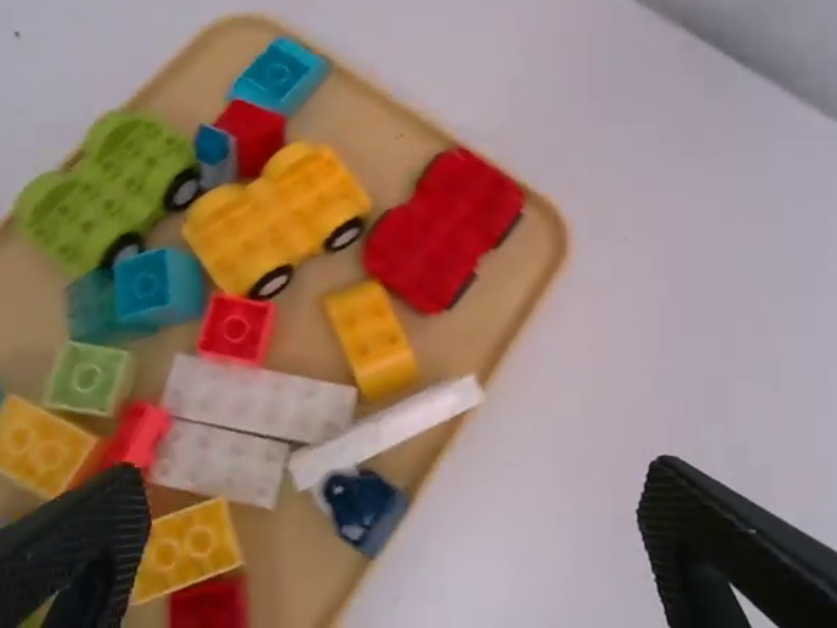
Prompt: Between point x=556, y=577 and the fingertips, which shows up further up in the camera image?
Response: the fingertips

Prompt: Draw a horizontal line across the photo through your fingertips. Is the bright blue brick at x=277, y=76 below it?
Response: no

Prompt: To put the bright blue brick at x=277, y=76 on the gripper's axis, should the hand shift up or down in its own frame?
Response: up

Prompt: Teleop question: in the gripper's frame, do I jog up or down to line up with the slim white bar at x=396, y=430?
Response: down

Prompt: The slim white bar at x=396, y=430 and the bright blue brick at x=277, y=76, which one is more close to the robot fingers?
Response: the slim white bar

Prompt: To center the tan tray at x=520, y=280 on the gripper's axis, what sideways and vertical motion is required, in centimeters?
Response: right by 7 cm, down by 7 cm

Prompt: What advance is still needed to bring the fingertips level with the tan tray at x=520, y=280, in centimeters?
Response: approx. 23 cm

